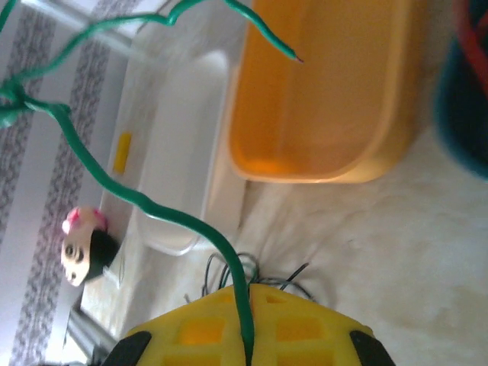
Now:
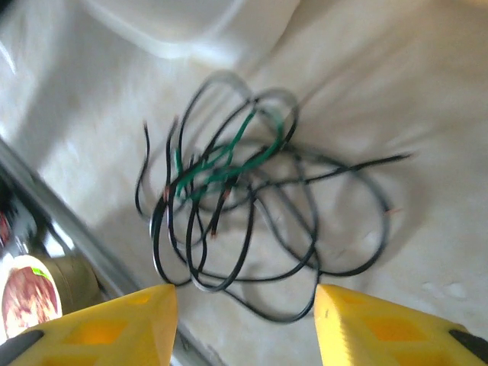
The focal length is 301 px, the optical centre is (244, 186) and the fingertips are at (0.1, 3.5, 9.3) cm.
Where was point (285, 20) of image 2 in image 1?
[237, 215]
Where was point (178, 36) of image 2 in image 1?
[193, 240]
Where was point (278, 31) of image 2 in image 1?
[236, 221]
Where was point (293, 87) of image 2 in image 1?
[253, 248]
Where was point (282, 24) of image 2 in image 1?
[237, 217]
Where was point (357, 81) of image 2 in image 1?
[279, 233]
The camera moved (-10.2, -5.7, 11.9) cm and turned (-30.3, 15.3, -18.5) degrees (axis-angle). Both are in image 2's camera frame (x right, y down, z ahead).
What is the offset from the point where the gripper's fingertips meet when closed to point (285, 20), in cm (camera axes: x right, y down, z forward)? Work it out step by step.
In image 1: (237, 215)
Lens distortion: small
Corrected for the turn = (237, 215) rotated by (30.3, -15.3, 18.5) degrees = (167, 27)
Parallax in x = 167 - 285 = -118 px
Pixels from centre = 167 - 244 = -77 px
Depth = (focal length × move right - pixels from centre × move ahead) / parallax = (301 × (-10.2) - (-77) × 11.9) / (-118) = (-3070.2 - (-916.3)) / (-118) = -2153.9 / (-118) = 18.3 cm
Right of the camera = (x - centre x) × depth / focal length = (285 - 244) × 18.3 / 301 = 2.5 cm
Down from the camera = (y - centre y) × depth / focal length = (20 - 186) × 18.3 / 301 = -10.1 cm
From the fingertips = (right, down, depth) - fingertips = (2.5, -10.1, 18.3) - (0.1, 3.5, 9.3) = (2.4, -13.6, 9.0) cm
Is that point where the fingertips would close? no
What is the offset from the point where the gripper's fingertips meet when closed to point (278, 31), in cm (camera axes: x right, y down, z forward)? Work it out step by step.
In image 1: (236, 221)
Lens distortion: small
Corrected for the turn = (236, 221) rotated by (30.3, -15.3, 18.5) degrees = (164, 34)
Parallax in x = 164 - 278 = -114 px
Pixels from centre = 164 - 244 = -80 px
Depth = (focal length × move right - pixels from centre × move ahead) / parallax = (301 × (-10.2) - (-80) × 11.9) / (-114) = (-3070.2 - (-952)) / (-114) = -2118.2 / (-114) = 18.6 cm
Right of the camera = (x - centre x) × depth / focal length = (278 - 244) × 18.6 / 301 = 2.1 cm
Down from the camera = (y - centre y) × depth / focal length = (31 - 186) × 18.6 / 301 = -9.6 cm
From the fingertips = (right, down, depth) - fingertips = (2.1, -9.6, 18.6) - (0.1, 3.5, 9.3) = (2.0, -13.1, 9.3) cm
Is that point where the fingertips would close? no
